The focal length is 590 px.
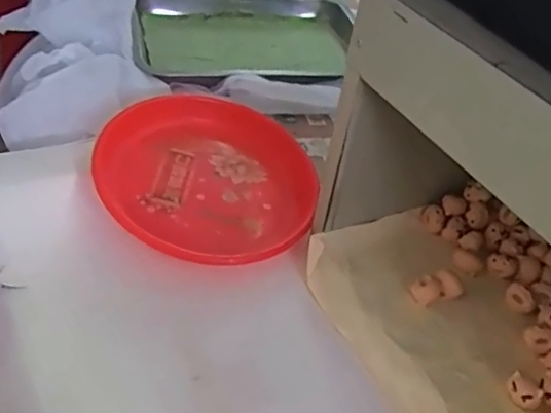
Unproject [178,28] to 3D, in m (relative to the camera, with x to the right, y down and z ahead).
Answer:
(-0.159, -0.292, 0.958)

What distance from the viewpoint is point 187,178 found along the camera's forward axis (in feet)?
2.08

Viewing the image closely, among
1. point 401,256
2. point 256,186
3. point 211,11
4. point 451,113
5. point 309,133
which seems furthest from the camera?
point 211,11

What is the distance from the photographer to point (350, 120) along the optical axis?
509mm

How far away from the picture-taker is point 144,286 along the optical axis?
21.86 inches

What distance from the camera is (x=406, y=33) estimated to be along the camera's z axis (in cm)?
44.9

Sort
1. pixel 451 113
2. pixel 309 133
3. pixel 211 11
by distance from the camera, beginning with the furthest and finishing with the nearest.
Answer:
pixel 211 11
pixel 309 133
pixel 451 113

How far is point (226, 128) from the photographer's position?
722 mm

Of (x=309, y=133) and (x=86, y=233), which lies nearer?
(x=86, y=233)

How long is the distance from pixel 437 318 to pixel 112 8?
0.58 m

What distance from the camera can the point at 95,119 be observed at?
0.67m

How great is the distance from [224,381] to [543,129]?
357 millimetres

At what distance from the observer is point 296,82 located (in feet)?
2.44

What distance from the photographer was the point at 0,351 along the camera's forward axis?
527 millimetres

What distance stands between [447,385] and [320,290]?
0.451 ft

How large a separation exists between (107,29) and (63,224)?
1.196 feet

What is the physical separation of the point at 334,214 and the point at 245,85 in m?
0.23

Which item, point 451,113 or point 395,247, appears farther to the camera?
point 395,247

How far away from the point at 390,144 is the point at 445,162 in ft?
0.25

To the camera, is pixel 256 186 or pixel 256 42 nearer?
pixel 256 186

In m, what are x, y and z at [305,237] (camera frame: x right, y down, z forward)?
(0.030, 0.031, 0.580)

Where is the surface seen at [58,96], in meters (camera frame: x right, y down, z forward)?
(-0.258, -0.131, 0.696)

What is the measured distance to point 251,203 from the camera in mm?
643
